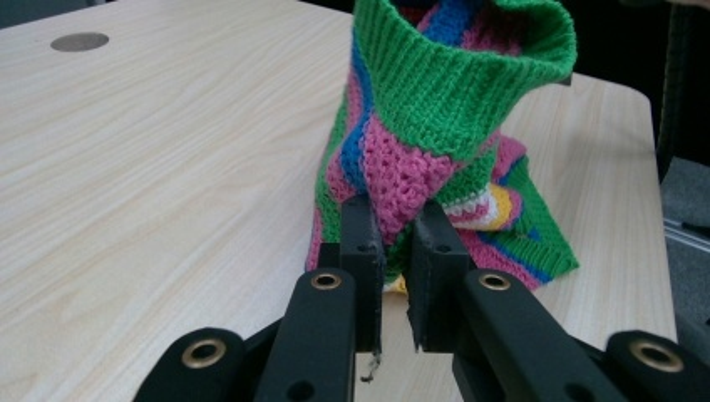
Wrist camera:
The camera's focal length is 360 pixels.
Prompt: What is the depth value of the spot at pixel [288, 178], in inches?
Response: 9 in

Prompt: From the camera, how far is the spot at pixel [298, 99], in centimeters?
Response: 31 cm

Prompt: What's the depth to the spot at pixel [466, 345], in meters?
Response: 0.07 m

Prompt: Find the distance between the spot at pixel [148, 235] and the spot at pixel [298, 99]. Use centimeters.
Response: 16 cm

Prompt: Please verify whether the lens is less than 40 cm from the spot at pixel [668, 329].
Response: yes

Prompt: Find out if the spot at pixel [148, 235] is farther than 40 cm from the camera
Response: no

